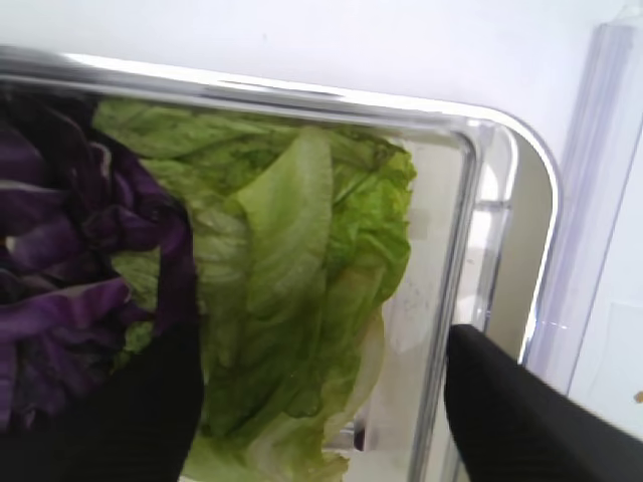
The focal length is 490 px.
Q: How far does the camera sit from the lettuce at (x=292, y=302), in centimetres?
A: 13.9 centimetres.
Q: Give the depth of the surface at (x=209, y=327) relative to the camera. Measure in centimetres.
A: Around 14.8 centimetres.
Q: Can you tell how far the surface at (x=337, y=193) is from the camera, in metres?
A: 0.144 metres.
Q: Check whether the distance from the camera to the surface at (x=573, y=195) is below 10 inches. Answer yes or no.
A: Yes.
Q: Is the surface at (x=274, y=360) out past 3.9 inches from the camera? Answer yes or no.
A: Yes.
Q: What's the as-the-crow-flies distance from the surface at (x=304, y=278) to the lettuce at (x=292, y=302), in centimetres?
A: I'd say 0.8 centimetres.
